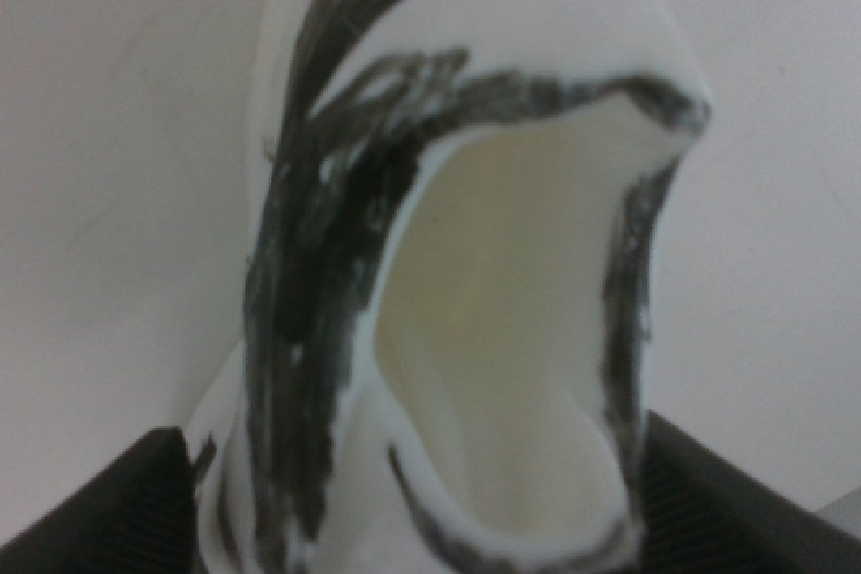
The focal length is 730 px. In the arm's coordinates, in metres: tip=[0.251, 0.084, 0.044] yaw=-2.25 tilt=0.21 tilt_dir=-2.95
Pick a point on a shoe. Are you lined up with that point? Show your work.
Shoe: at (467, 308)
Going straight down, the gripper lands at: (416, 472)
Error right in the image ≈ 0.012 m
Error up in the image ≈ 0.022 m
Image right, in the arm's axes = (cos(yaw), sin(yaw)) = (cos(-2.25), sin(-2.25)) = (-0.628, -0.778)
Image up, in the arm's axes = (-sin(yaw), cos(yaw)) = (0.778, -0.628)
Move = error right * image right + error up * image up = 0.012 * (-0.628, -0.778) + 0.022 * (0.778, -0.628) = (0.010, -0.023) m
Target = tip + move = (0.251, 0.084) + (0.010, -0.023) = (0.261, 0.061) m
Distance to move = sqrt(0.010^2 + (-0.023)^2) = 0.025 m
Lined up (within 0.02 m)? 0.025 >= 0.02, so no
